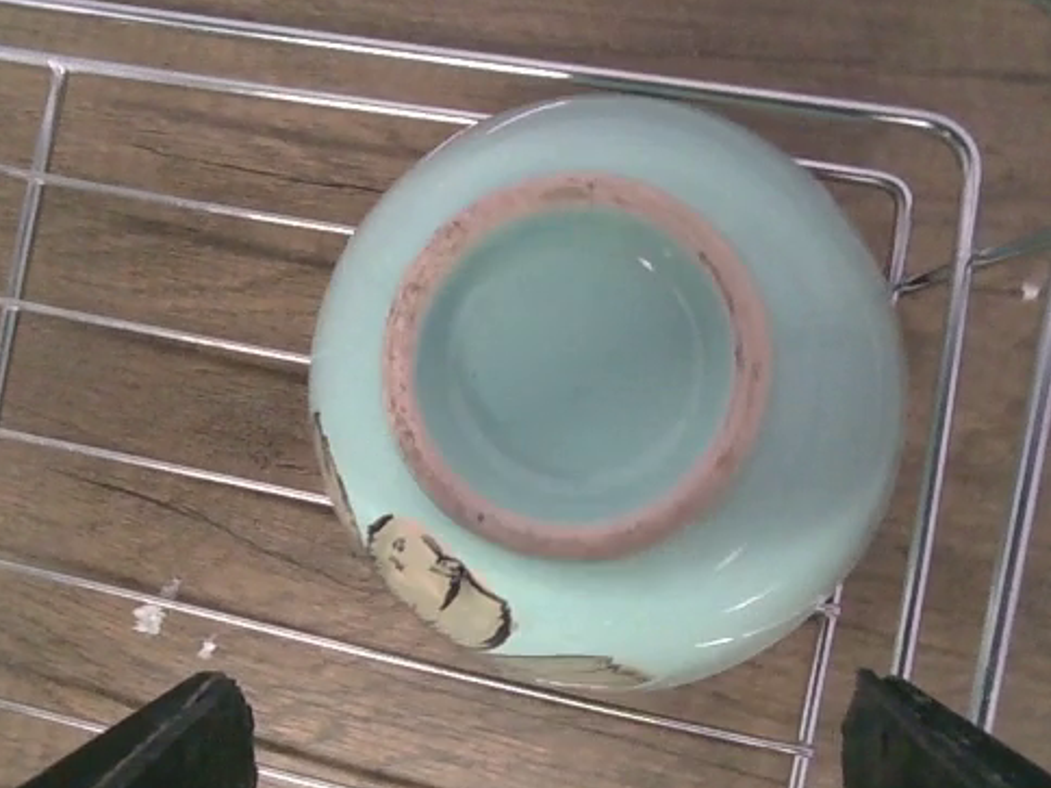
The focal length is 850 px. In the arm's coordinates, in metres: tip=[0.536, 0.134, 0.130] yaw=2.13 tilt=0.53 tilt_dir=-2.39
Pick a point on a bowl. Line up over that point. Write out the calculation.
Bowl: pixel (609, 389)
Where the gripper would land: (574, 659)
Gap right in the image ≈ 0.006 m
Gap up in the image ≈ 0.040 m
Image right, in the arm's axes = (cos(yaw), sin(yaw)) = (cos(2.13), sin(2.13)) = (-0.531, 0.848)
Image up, in the arm's axes = (-sin(yaw), cos(yaw)) = (-0.848, -0.531)
Move = gap right * image right + gap up * image up = 0.006 * (-0.531, 0.848) + 0.040 * (-0.848, -0.531) = (-0.037, -0.016) m
Target = tip + move = (0.536, 0.134) + (-0.037, -0.016) = (0.499, 0.118) m
Length of the move = sqrt((-0.037)^2 + (-0.016)^2) = 0.040 m
Already lined up (within 0.02 m)? 0.040 >= 0.02, so no
